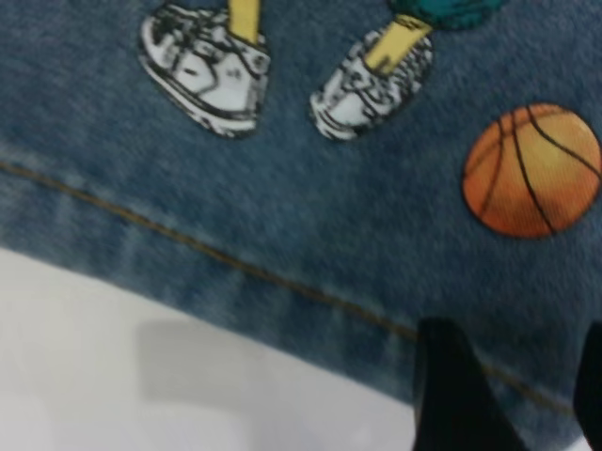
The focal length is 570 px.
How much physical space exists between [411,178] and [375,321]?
0.109ft

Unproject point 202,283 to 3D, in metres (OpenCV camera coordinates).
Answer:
(-0.022, 0.011, 0.124)

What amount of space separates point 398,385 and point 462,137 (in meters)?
0.059

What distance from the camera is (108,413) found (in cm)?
13.8

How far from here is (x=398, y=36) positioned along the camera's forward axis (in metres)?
0.110

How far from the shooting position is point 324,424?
14.3 centimetres

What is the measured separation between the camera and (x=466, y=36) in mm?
111

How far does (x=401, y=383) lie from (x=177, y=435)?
56 mm

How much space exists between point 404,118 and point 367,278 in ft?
0.115

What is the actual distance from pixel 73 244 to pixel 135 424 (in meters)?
0.049

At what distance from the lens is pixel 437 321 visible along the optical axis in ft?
0.409

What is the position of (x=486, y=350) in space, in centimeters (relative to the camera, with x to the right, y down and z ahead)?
(4.1, 2.7, 13.1)

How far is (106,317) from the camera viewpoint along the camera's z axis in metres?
0.128

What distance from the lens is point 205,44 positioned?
107 millimetres

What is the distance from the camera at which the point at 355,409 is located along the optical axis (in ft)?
0.467

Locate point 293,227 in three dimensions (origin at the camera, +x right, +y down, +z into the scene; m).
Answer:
(-0.003, -0.001, 0.121)

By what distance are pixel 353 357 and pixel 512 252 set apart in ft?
0.139

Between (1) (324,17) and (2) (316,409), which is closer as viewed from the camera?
(1) (324,17)

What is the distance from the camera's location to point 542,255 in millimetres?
125
